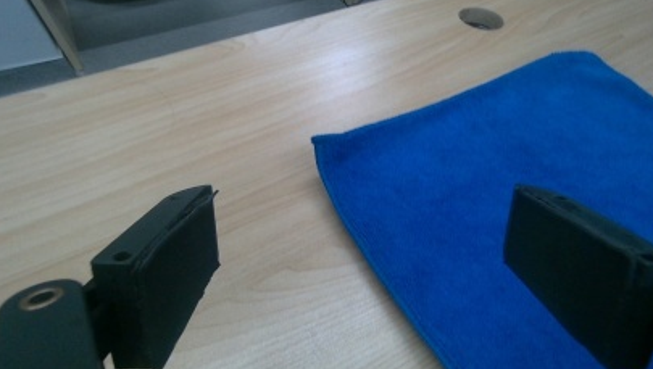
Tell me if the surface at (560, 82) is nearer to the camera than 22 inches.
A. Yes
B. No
A
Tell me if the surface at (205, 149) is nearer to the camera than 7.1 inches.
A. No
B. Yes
A
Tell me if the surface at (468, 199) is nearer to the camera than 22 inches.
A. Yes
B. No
A
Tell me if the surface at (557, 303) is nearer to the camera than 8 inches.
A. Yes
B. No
A
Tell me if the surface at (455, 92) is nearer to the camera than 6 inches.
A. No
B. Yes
A
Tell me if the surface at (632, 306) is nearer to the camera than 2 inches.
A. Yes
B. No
B
